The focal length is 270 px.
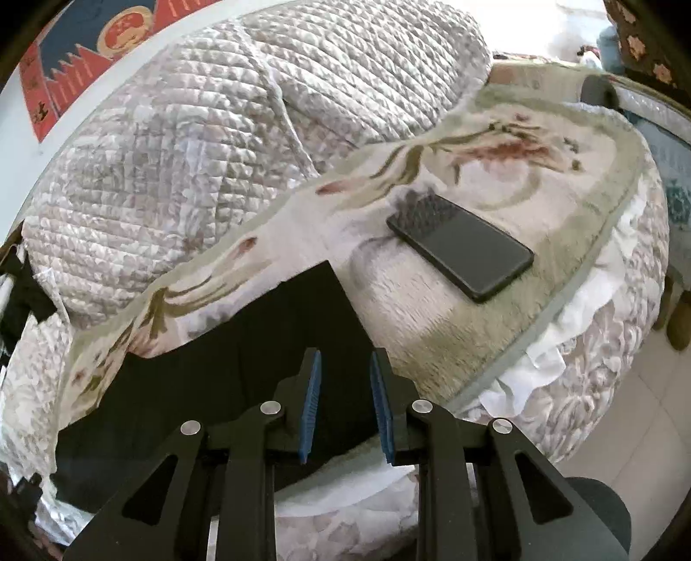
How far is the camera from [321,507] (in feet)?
0.46

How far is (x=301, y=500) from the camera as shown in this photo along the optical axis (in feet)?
0.48

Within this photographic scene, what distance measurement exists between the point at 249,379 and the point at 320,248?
0.18m

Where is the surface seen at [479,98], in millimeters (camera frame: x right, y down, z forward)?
(371, -519, 512)

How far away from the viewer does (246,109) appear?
40.3 cm

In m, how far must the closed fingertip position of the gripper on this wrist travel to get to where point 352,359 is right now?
0.06

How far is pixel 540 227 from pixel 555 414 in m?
0.18

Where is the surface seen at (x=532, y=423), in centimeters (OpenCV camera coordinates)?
(12.1, 8.6, 12.1)

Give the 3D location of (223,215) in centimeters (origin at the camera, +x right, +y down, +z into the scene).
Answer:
(-25.8, -15.9, 51.3)

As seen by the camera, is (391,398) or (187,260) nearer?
(391,398)

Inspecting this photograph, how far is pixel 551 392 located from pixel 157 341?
47.0cm

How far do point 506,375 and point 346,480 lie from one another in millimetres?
132

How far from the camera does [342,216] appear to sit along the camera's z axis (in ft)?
1.15

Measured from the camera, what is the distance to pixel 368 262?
0.867 feet

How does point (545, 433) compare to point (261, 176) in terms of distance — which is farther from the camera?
point (261, 176)

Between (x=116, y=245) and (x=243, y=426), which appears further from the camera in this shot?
(x=116, y=245)

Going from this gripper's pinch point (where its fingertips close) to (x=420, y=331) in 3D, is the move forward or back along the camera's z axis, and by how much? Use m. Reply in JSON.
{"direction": "forward", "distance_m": 0.064}

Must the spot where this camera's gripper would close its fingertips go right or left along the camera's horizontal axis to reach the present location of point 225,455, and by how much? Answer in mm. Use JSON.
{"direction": "left", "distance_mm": 37}

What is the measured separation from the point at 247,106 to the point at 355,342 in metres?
0.48

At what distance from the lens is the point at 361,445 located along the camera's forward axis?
158 mm

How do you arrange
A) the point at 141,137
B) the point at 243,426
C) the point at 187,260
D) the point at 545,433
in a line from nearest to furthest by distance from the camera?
the point at 243,426, the point at 545,433, the point at 141,137, the point at 187,260

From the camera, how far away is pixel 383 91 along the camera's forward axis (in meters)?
0.49

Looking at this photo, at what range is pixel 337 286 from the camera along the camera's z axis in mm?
240

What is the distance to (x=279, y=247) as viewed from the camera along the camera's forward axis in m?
0.37

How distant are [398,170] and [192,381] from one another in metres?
0.42

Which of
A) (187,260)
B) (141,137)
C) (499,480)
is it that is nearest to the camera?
(499,480)

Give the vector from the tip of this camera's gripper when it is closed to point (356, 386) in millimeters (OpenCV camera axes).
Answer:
(8, 31, 46)
